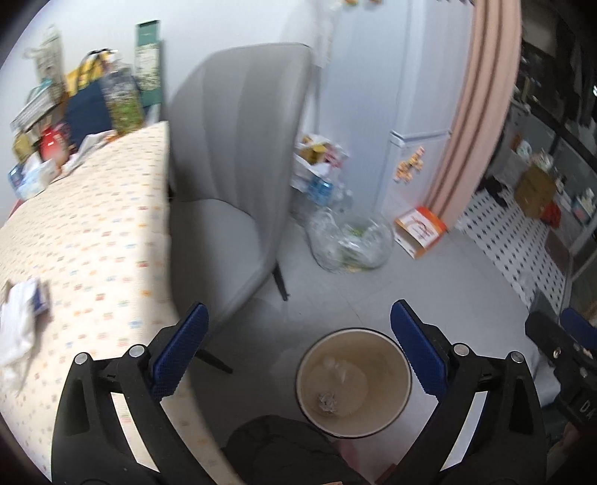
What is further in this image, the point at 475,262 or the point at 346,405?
the point at 475,262

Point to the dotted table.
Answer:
[93,239]

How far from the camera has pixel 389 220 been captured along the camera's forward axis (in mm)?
1083

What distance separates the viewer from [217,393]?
681 mm

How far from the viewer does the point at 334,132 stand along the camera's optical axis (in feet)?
3.361

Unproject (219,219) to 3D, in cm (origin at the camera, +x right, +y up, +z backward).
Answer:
(-22.6, 5.5, -63.2)

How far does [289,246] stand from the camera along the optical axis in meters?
1.133

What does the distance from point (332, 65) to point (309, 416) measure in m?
1.196

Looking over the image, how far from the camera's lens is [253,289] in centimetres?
52.1

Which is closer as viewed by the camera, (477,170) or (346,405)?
(346,405)

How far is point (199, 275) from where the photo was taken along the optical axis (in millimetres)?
511

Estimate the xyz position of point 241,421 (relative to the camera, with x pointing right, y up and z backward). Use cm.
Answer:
(-20.4, -66.0, -61.8)

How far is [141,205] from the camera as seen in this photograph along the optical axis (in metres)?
0.234

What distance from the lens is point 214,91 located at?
1.640 ft

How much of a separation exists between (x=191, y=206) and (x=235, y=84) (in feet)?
1.293

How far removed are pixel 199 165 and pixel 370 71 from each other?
698mm

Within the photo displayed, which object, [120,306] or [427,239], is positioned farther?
[427,239]

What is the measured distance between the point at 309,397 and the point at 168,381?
0.590m
